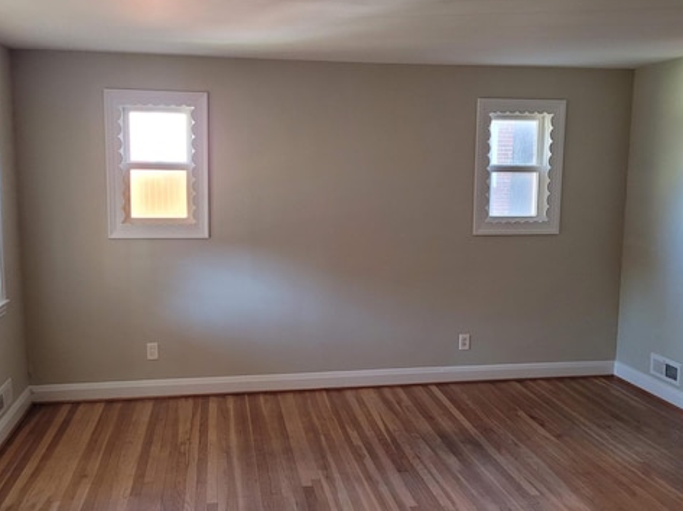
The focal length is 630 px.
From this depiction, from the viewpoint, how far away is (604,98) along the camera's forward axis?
500 centimetres

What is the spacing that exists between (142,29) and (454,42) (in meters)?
1.83

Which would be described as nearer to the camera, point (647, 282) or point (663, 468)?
point (663, 468)

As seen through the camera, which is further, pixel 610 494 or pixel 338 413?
pixel 338 413

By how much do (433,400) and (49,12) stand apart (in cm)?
347

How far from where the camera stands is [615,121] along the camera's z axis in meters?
5.05

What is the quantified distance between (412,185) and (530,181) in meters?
0.98

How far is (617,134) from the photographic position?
505cm

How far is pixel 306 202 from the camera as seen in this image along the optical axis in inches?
184

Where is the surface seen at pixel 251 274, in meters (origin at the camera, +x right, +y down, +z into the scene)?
(-0.66, 0.15, 4.64)

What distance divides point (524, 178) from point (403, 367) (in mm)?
1765

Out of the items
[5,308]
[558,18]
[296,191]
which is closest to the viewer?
[558,18]

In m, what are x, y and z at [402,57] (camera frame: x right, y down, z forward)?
(0.41, -1.36, 4.40)

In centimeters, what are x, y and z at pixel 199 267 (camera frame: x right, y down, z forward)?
(-102, 9, 456)

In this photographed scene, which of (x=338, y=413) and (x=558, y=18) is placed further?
(x=338, y=413)

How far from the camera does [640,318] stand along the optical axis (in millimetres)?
4982

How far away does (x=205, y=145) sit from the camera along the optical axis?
4455 millimetres

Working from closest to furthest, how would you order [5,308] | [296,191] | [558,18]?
[558,18], [5,308], [296,191]

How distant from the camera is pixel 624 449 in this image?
384 cm

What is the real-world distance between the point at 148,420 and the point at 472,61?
3371 millimetres

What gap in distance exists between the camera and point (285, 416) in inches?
169

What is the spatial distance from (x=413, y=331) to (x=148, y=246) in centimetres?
210

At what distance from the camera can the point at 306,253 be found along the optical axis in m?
4.71
